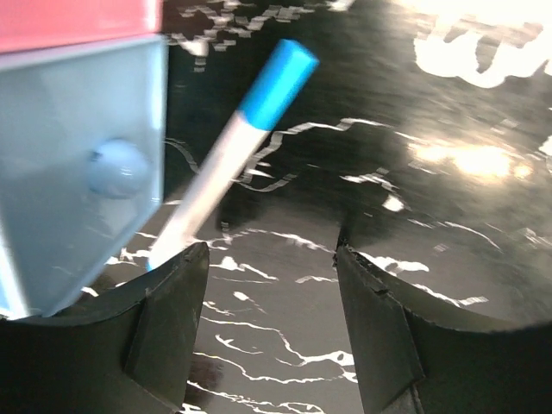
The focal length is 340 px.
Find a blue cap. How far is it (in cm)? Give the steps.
Location: (279, 84)
Edges: (251, 124), (302, 46)
Span in the image = sqrt((302 - 251)**2 + (124 - 46)**2) = 93 px
Actual span ~ 3.1 cm
Depth = focal length * actual span / span in the image = 340 * 3.1 / 93 = 11.3 cm
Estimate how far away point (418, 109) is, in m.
0.12
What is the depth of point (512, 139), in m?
0.12
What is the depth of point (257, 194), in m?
0.15
